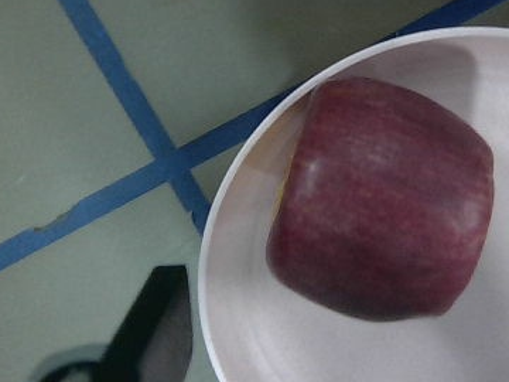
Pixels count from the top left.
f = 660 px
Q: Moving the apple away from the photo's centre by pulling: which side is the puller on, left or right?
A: Right.
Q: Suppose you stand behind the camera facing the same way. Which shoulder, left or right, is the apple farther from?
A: Left.
